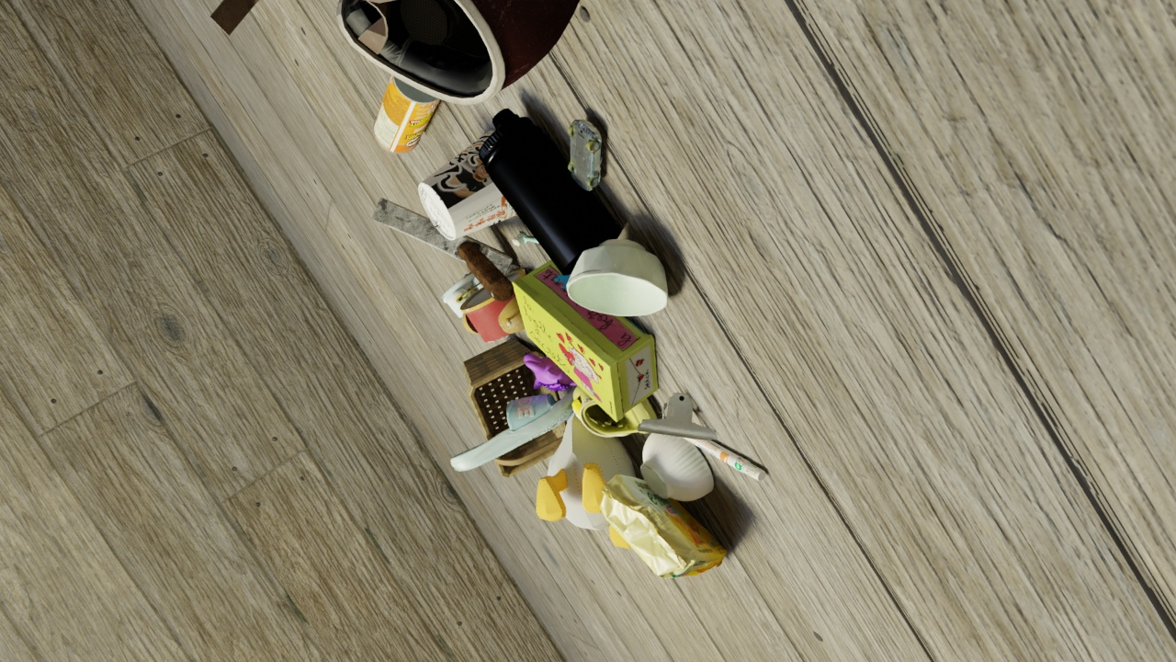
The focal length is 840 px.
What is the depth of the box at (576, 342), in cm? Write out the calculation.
Edges: (525, 274), (650, 396)
True size parallel to the image plane ≈ 24.2 cm
Size in pixels = √((650 − 525)² + (396 − 274)²) = 175 px
Depth = focal length × true size ÷ size in pixels = 840 × 24.2 ÷ 175 = 116.2 cm
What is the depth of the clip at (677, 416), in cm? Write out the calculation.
Edges: (638, 426), (717, 436)
True size parallel to the image plane ≈ 10.3 cm
Size in pixels = √((717 − 638)² + (436 − 426)²) = 80 px
Depth = focal length × true size ÷ size in pixels = 840 × 10.3 ÷ 80 = 108.2 cm
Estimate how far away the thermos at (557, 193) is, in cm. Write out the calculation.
Edges: (495, 114), (595, 247)
True size parallel to the image plane ≈ 19.8 cm
Size in pixels = √((595 − 495)² + (247 − 114)²) = 166 px
Depth = focal length × true size ÷ size in pixels = 840 × 19.8 ÷ 166 = 100.2 cm
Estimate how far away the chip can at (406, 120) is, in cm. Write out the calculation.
Edges: (416, 89), (386, 149)
True size parallel to the image plane ≈ 9.9 cm
Size in pixels = √((416 − 386)² + (149 − 89)²) = 67 px
Depth = focal length × true size ÷ size in pixels = 840 × 9.9 ÷ 67 = 124.1 cm
